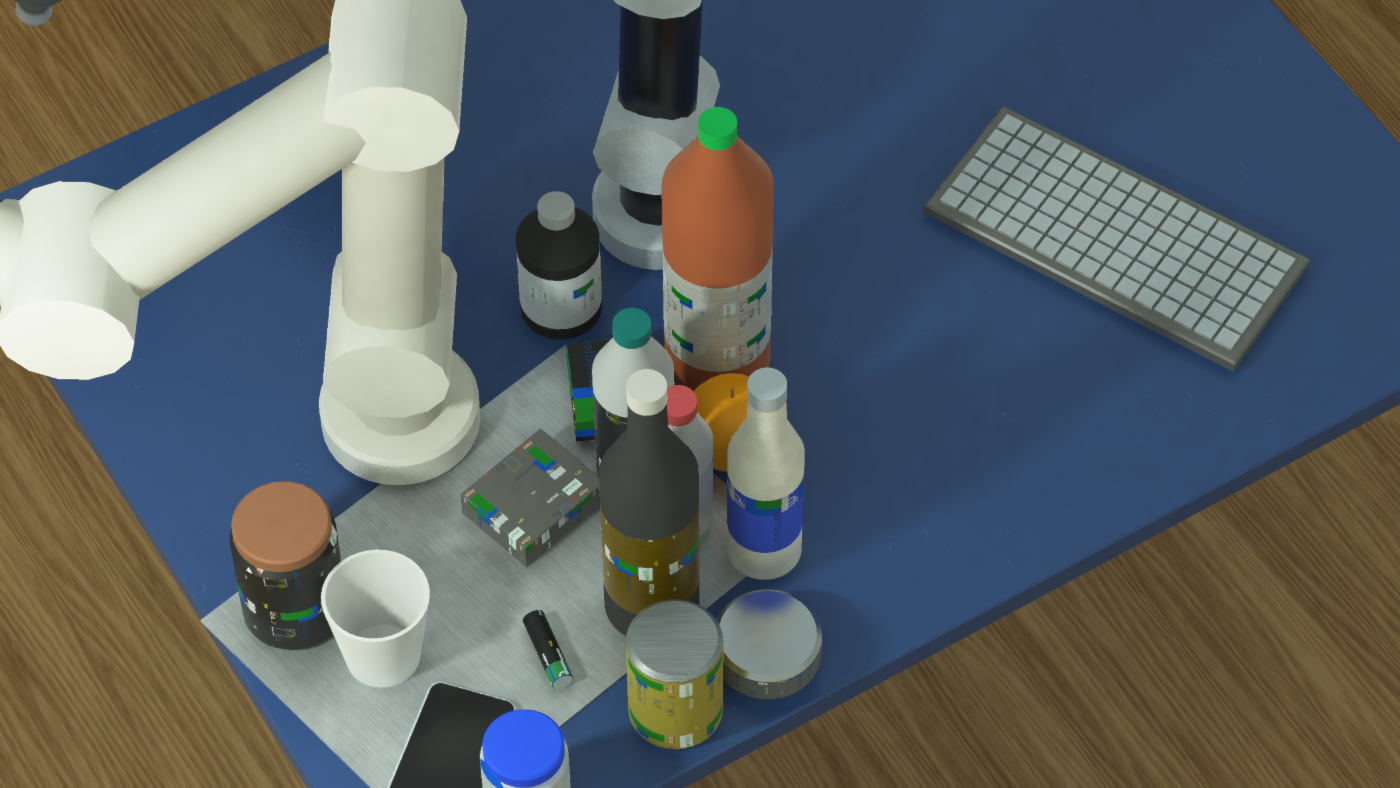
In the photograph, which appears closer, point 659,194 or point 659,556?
point 659,556

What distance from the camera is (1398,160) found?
3.476 m

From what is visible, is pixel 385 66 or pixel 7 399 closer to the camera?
pixel 385 66

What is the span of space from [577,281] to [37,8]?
506 millimetres

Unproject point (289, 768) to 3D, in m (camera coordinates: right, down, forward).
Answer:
(-0.410, 0.374, 4.038)

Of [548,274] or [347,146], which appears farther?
[548,274]

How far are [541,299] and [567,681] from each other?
343 millimetres

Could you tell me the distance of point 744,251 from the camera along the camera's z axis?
125.10 inches

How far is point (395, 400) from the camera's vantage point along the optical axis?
10.506ft

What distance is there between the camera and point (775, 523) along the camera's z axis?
3.167 metres

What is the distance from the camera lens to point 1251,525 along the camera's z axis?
419.9 cm

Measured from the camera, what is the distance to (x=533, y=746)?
3.039 metres

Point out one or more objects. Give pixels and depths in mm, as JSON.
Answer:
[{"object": "bottle", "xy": [559, 268], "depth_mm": 3292}, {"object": "jar", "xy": [524, 752], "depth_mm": 3036}]

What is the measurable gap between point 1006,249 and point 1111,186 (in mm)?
112

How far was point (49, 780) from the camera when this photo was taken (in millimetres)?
4031

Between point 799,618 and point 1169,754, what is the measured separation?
3.186 feet

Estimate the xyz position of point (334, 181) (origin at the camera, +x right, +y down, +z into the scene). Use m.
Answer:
(-0.313, -0.182, 3.467)

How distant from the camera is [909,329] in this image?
3.376 meters
